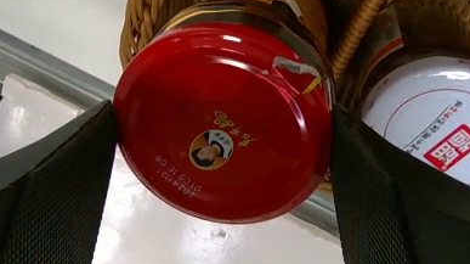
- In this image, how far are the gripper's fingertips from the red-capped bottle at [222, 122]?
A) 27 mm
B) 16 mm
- B
